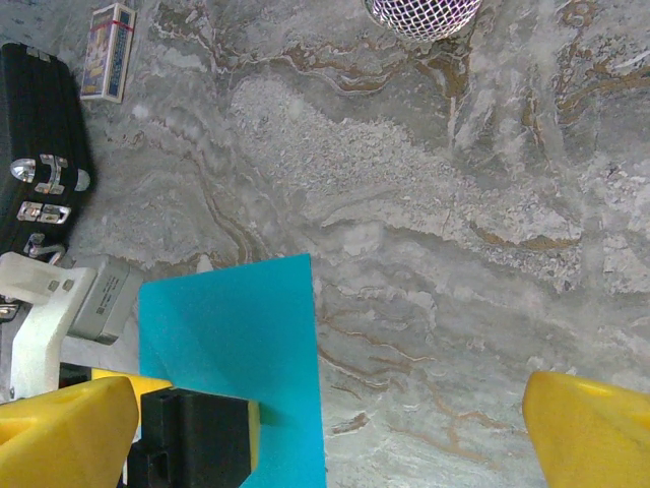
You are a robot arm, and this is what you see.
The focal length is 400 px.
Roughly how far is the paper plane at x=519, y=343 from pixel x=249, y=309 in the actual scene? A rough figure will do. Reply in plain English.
I don't see the paper plane anywhere in the frame.
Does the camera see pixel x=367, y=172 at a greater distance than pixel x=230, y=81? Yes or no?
No
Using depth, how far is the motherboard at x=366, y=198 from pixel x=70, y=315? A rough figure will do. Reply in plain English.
I'd need a view that shows the motherboard, and this one doesn't.
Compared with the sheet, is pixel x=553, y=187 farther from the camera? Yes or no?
No
